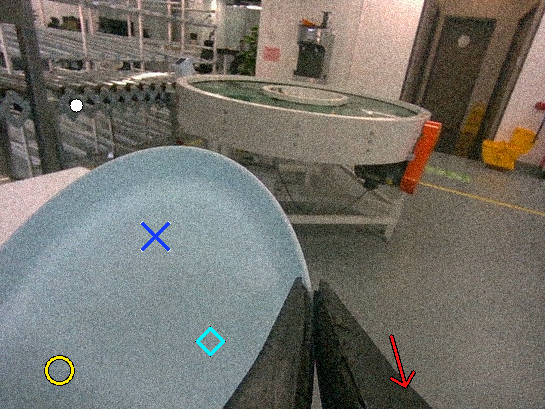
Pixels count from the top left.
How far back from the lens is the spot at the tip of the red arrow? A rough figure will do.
Approx. 0.06 m.
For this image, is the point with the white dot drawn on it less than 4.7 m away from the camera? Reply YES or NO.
YES.
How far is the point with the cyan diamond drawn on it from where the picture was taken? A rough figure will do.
Approx. 0.13 m.
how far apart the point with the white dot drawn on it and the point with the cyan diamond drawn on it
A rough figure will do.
Approx. 2.19 m.
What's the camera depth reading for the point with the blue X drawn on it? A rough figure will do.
Approx. 0.16 m.
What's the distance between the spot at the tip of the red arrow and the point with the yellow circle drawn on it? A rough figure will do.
Approx. 0.15 m.
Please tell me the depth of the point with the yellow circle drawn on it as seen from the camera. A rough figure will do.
Approx. 0.14 m.
